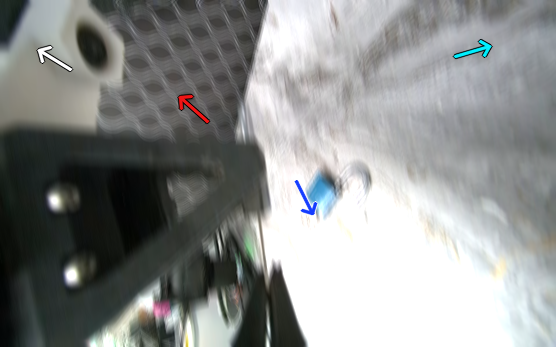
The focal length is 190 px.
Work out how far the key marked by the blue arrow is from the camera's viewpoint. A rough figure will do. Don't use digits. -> twenty-six centimetres
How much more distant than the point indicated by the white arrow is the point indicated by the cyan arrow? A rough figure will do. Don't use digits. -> six centimetres
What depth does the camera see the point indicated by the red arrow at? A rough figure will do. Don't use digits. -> fifty-four centimetres
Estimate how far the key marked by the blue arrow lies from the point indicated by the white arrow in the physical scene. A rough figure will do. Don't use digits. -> twenty-six centimetres
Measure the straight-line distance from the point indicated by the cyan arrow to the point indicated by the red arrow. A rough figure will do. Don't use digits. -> fifty-seven centimetres
